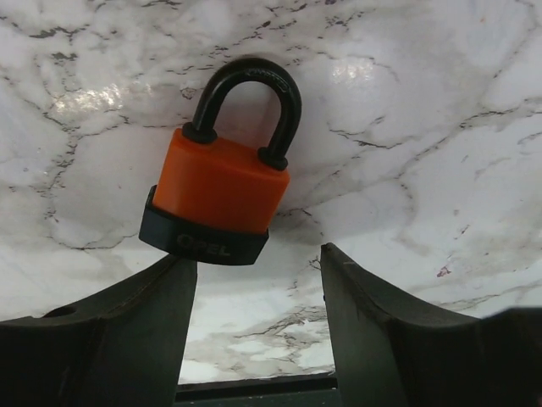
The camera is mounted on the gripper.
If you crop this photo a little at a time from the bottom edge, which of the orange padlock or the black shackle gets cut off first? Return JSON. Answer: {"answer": "the orange padlock"}
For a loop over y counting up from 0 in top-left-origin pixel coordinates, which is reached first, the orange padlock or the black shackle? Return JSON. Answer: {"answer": "the black shackle"}
